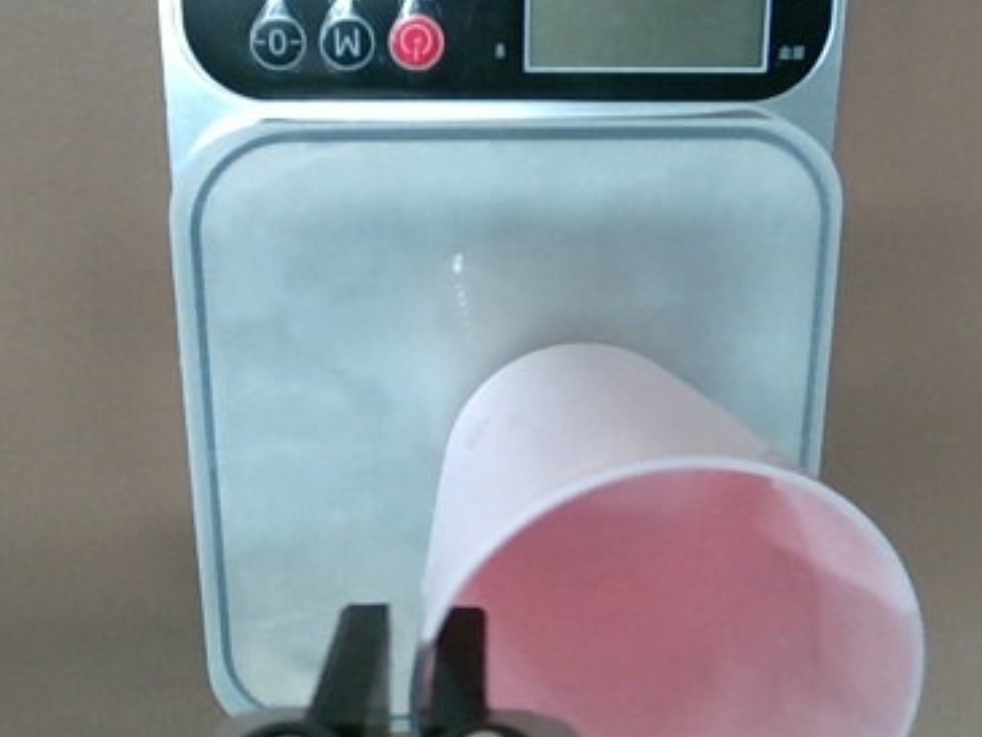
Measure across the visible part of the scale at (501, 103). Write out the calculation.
Actual span ≈ 14.5 cm
Edge pixels: (176, 279), (835, 279)
Span in pixels = 835 - 176 = 659 px
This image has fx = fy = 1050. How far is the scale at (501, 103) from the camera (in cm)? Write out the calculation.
Distance = focal length × actual span / span in pixels = 1050 × 14.5 / 659 = 23.1 cm
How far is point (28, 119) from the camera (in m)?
0.237
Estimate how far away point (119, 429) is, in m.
0.259
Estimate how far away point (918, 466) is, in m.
0.284
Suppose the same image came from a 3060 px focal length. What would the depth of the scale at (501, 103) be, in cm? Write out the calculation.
Distance = focal length × actual span / span in pixels = 3060 × 14.5 / 659 = 67.3 cm
